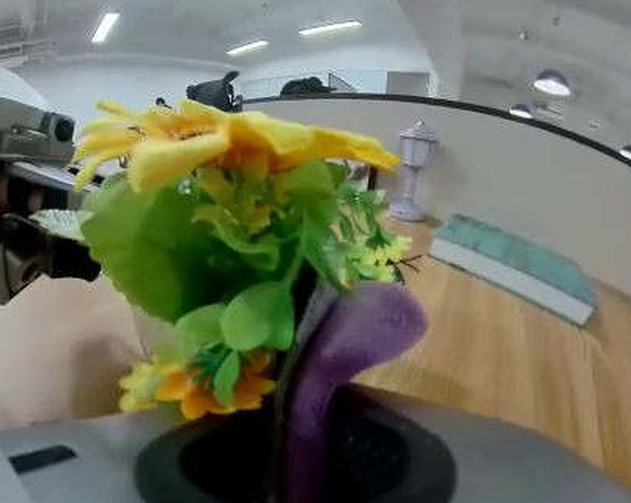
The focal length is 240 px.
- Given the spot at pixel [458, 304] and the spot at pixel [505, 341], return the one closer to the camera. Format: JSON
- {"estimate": "spot at pixel [505, 341]"}
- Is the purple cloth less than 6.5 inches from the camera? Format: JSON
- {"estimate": true}
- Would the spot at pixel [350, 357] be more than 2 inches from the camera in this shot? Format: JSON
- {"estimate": true}
